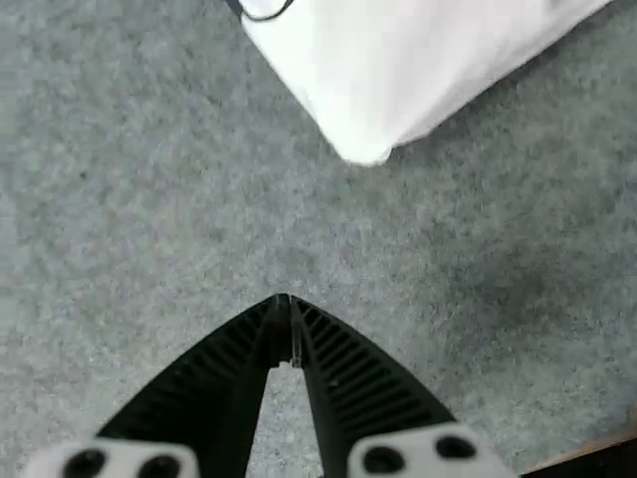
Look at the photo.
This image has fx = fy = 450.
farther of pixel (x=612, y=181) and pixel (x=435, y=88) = pixel (x=612, y=181)
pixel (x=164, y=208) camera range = 233 millimeters
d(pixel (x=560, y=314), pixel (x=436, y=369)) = 72 millimeters
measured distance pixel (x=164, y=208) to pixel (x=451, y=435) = 190 millimeters
